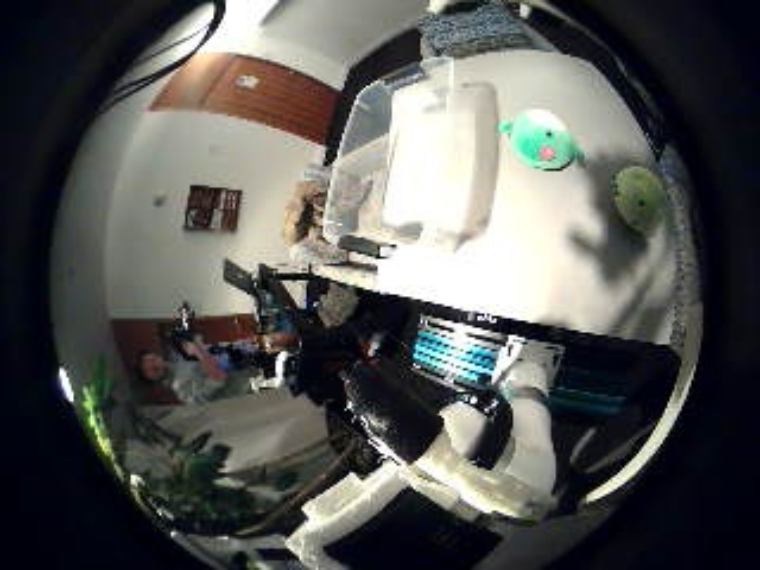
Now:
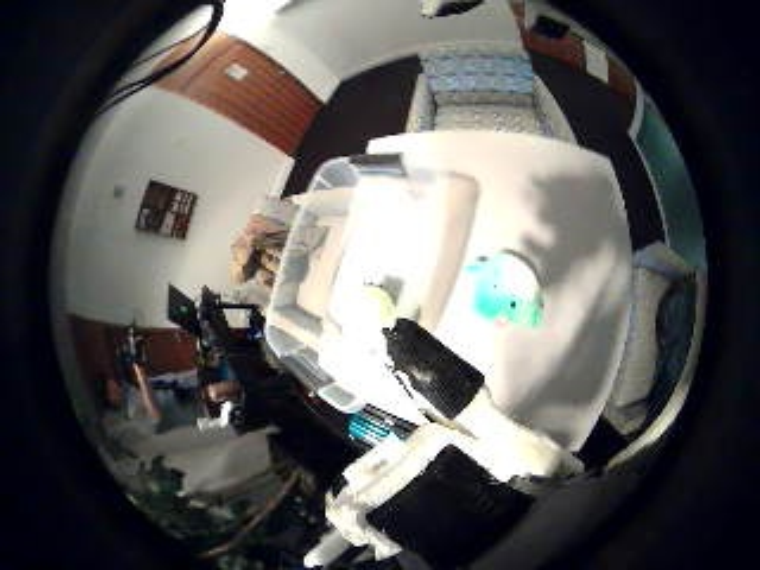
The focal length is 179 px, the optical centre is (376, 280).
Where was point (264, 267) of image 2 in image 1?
[316, 224]
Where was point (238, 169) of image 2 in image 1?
[276, 164]
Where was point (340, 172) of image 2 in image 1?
[376, 94]
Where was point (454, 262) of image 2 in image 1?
[494, 138]
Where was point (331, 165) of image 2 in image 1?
[365, 91]
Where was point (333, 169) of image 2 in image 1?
[369, 94]
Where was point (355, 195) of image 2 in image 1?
[392, 115]
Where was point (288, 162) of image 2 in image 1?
[321, 150]
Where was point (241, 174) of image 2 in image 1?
[279, 167]
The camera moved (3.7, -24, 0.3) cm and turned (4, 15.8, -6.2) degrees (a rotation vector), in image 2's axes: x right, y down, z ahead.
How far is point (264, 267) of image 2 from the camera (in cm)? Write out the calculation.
Same point in image 1: (316, 224)
Lens distortion: too large to triangulate
Estimated depth ≈ 89.0 cm
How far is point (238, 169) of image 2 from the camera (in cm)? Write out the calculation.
Same point in image 1: (276, 164)
Lens distortion: too large to triangulate
Estimated depth ≈ 166.9 cm
